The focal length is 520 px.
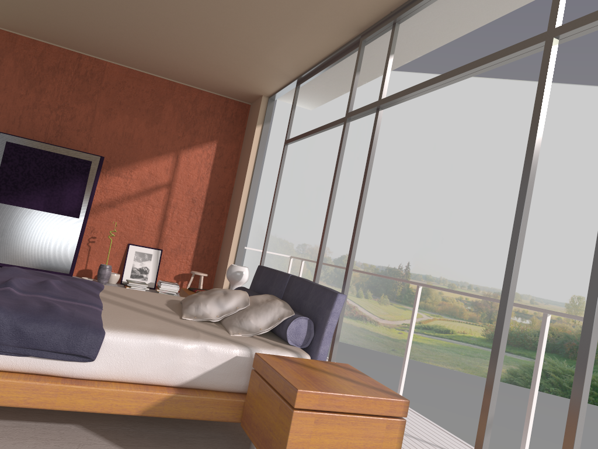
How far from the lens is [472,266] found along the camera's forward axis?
22.0 m

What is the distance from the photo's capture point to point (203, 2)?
463 centimetres

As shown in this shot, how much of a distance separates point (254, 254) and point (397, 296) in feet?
23.4

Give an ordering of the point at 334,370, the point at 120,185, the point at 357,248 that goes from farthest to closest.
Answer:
the point at 357,248, the point at 120,185, the point at 334,370

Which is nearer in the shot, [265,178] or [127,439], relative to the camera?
[127,439]

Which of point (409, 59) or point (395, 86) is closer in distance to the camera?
point (409, 59)

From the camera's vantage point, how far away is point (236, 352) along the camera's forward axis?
2.80 meters

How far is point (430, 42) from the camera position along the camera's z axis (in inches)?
179

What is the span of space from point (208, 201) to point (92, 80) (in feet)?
7.20

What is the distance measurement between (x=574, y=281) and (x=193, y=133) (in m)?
18.8

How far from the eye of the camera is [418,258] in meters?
22.7

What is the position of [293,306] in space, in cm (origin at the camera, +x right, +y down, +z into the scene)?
(-4, 57, 361)

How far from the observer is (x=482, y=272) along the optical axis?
21.9 m

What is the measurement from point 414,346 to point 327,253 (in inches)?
221

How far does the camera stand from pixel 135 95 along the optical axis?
7.04 m

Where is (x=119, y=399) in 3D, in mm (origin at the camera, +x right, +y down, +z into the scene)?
(-875, 853, 2525)

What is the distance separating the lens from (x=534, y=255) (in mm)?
21352

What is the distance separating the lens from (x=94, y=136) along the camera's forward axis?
22.5 ft

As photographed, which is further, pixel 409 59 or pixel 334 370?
pixel 409 59

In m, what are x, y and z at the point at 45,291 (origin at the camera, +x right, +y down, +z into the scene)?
(-1.51, 0.40, 3.09)

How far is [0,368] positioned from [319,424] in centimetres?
150

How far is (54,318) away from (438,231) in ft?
70.3

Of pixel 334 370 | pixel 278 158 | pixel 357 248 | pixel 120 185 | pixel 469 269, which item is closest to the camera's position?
pixel 334 370
